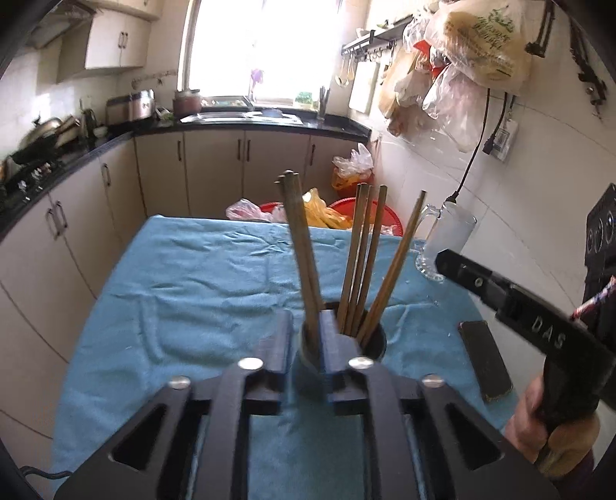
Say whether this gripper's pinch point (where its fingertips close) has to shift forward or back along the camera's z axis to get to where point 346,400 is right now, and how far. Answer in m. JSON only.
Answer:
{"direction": "back", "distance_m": 0.065}

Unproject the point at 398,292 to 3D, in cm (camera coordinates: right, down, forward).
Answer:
(16.5, 6.5, 40.1)

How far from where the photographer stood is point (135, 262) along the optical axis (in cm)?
34.4

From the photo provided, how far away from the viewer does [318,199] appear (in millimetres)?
821

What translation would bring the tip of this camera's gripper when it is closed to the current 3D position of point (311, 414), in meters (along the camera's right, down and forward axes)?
(0.006, 0.144, 0.096)

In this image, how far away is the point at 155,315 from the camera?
0.921 feet

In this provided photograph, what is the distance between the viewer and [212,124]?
3.585ft

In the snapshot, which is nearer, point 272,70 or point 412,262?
point 412,262

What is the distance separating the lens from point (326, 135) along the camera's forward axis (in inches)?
47.82

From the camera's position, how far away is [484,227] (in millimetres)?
493

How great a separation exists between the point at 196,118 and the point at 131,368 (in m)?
1.506

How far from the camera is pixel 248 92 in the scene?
4.886 ft

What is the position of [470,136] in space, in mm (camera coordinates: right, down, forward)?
(445, -326, 467)

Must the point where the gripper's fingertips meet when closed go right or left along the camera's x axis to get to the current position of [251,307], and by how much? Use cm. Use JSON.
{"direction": "left", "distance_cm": 7.8}

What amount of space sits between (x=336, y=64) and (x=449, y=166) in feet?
4.123

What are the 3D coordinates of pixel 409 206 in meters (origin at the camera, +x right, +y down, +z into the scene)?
(0.407, -0.197, 0.862)

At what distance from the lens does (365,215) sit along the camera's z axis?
20.9 cm

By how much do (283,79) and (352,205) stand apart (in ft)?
4.339

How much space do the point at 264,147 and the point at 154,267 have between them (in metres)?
1.083

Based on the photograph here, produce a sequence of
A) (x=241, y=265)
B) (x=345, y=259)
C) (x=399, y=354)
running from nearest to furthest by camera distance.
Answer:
(x=399, y=354) → (x=241, y=265) → (x=345, y=259)

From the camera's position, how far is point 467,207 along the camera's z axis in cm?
55.4

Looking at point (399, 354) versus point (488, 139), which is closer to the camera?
point (399, 354)

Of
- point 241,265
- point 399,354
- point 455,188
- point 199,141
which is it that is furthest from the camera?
point 199,141

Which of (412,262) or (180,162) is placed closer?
(412,262)

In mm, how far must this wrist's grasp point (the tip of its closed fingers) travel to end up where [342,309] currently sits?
101

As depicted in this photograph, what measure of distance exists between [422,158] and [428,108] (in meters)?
0.274

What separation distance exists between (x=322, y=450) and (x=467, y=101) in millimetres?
799
